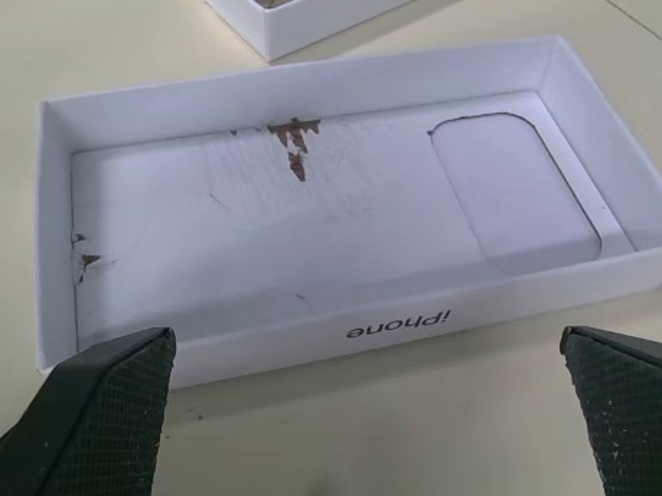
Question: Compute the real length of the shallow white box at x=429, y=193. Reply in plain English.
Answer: My estimate is 21.9 centimetres.

